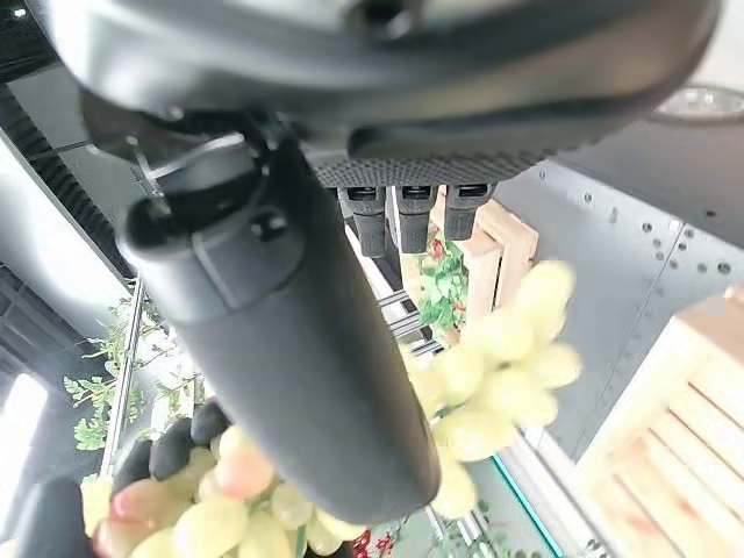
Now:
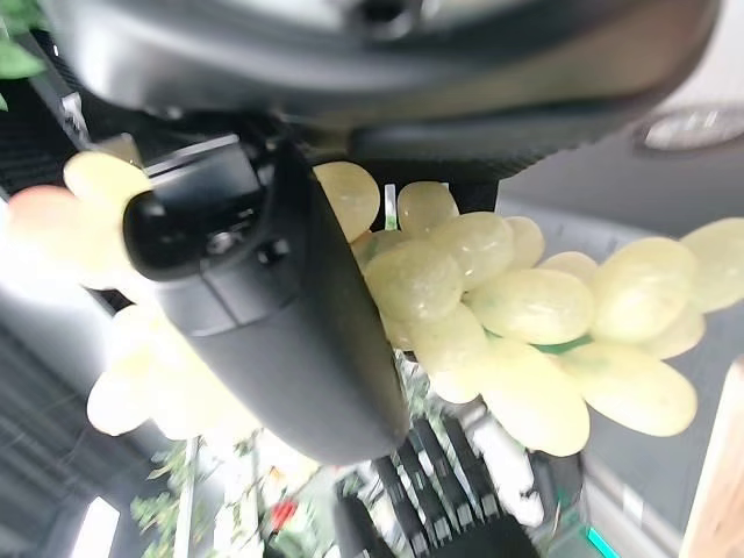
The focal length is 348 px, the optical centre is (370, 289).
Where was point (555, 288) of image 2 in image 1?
moved
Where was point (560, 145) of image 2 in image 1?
on the gripper
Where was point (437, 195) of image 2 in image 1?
moved
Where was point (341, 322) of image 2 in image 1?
on the gripper
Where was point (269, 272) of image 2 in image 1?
on the gripper
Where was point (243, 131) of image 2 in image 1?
on the gripper
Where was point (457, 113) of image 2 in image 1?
on the gripper
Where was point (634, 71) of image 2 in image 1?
on the gripper
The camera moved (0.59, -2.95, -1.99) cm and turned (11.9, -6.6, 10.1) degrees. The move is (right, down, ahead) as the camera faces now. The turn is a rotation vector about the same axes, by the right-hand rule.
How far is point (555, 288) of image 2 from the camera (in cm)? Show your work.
Same point in image 1: it moved, so can't triangulate
Depth by eye ≈ 8.7 cm
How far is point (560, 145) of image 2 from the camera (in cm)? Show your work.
Same point in image 1: it moves with the camera, so can't triangulate
Depth by eye ≈ 5.5 cm
